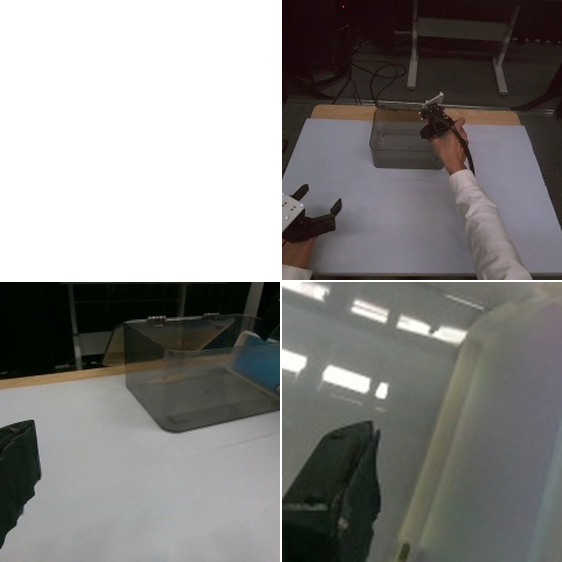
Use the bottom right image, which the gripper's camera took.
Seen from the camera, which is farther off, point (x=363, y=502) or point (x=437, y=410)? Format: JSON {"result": "point (x=437, y=410)"}
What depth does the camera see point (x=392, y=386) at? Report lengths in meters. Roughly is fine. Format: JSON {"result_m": 0.20}
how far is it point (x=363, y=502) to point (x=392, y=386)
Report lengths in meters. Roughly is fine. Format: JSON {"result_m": 0.11}
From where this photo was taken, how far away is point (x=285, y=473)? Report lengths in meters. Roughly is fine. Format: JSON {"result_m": 0.19}
